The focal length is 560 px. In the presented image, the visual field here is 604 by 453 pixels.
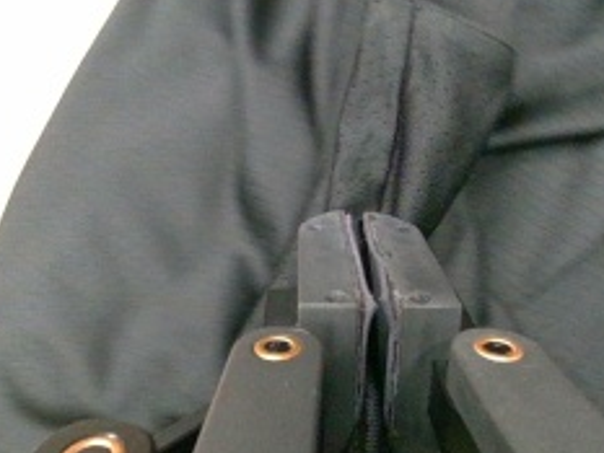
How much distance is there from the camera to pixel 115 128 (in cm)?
16.9

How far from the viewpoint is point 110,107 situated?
17.2cm

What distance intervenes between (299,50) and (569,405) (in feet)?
0.444

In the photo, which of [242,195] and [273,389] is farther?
[242,195]

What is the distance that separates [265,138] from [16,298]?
3.13 inches

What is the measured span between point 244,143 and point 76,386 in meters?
0.078

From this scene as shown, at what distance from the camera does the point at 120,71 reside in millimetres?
177

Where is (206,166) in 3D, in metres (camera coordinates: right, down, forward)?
(-0.027, -0.017, 0.161)

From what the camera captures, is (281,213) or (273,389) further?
(281,213)

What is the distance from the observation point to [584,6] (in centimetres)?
15.9

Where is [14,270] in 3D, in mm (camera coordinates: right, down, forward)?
(-79, 12, 154)

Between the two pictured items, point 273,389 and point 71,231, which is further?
point 71,231

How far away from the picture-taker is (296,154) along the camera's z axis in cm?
15.9

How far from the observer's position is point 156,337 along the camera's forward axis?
0.137 metres

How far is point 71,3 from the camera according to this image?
193mm

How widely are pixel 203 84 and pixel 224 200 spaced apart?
0.040 metres

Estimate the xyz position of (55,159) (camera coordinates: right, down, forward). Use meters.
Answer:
(-0.074, -0.020, 0.169)

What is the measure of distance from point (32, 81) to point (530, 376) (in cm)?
17.6

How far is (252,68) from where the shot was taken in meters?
0.171

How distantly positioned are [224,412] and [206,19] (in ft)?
0.485

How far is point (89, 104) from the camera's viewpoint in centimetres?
17.4
